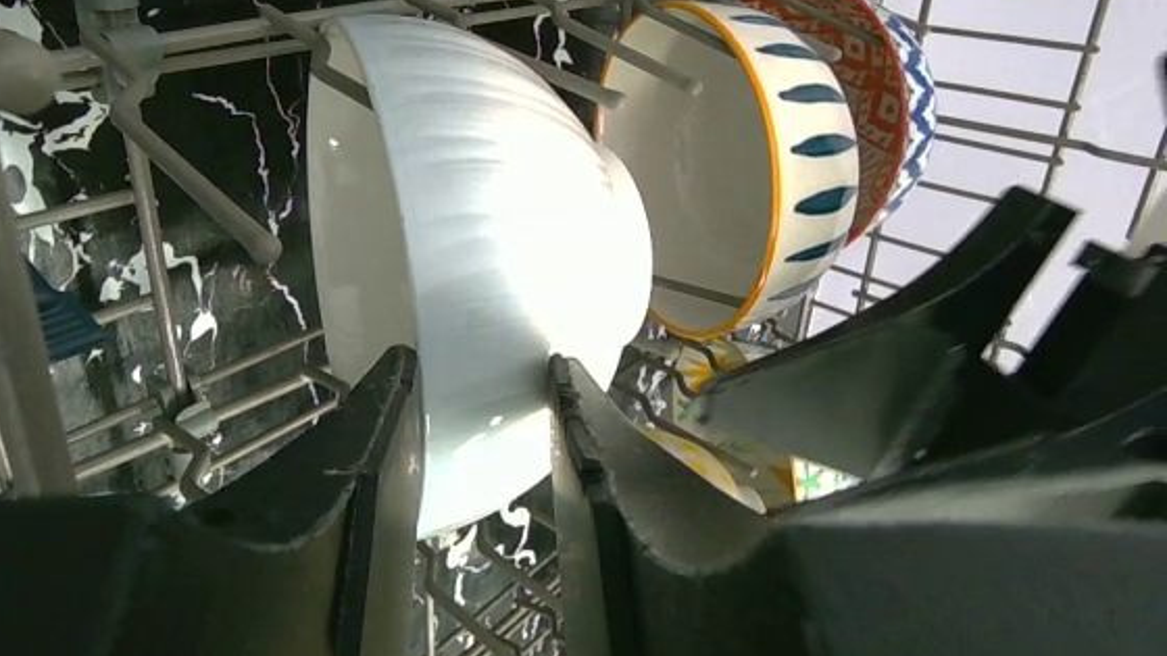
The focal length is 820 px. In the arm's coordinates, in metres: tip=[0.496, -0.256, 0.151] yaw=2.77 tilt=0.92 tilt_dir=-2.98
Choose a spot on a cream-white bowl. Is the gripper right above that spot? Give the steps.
Cream-white bowl: pixel (480, 236)
Spot straight below the gripper: (492, 354)
Gap right in the image: about 0.001 m
Gap up in the image: about 0.023 m
Image right, in the arm's axes = (cos(yaw), sin(yaw)) = (cos(2.77), sin(2.77)) = (-0.932, 0.363)
Image up, in the arm's axes = (-sin(yaw), cos(yaw)) = (-0.363, -0.932)
Move = gap right * image right + gap up * image up = 0.001 * (-0.932, 0.363) + 0.023 * (-0.363, -0.932) = (-0.009, -0.021) m
Target = tip + move = (0.496, -0.256) + (-0.009, -0.021) = (0.487, -0.277) m
Distance to move = sqrt((-0.009)^2 + (-0.021)^2) = 0.023 m
Lined up (within 0.02 m)? 0.023 >= 0.02, so no
